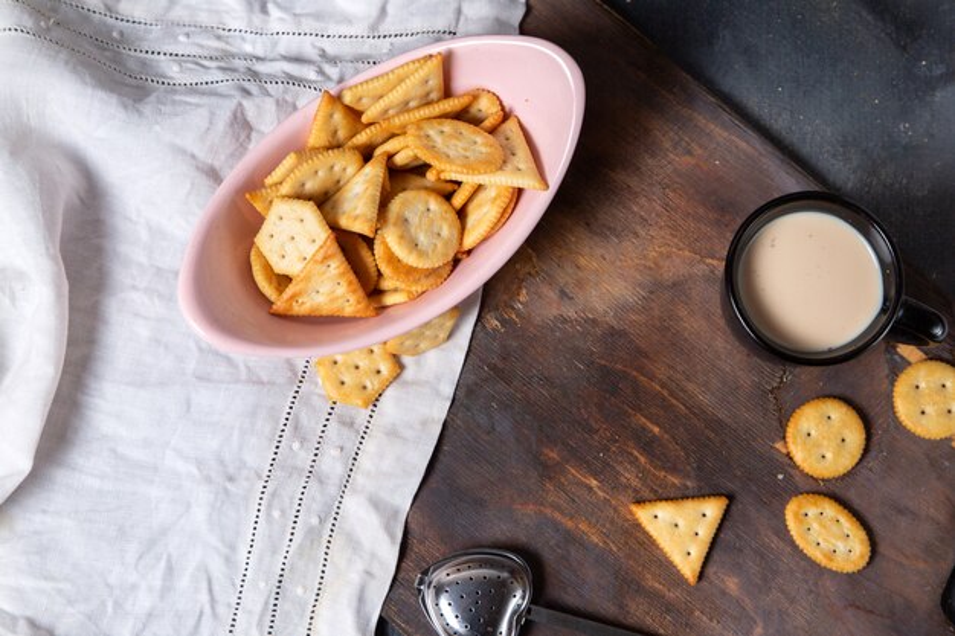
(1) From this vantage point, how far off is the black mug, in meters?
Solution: 0.747 metres
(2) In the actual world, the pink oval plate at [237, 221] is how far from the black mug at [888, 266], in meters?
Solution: 0.345 metres
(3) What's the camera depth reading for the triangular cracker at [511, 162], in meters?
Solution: 0.727 metres
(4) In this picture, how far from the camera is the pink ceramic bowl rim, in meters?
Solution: 0.723 metres
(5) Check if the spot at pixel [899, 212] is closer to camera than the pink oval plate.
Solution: No
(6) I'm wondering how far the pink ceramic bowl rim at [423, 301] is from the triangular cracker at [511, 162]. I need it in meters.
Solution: 0.085 metres
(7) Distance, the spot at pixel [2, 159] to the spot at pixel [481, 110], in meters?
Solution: 0.259 metres
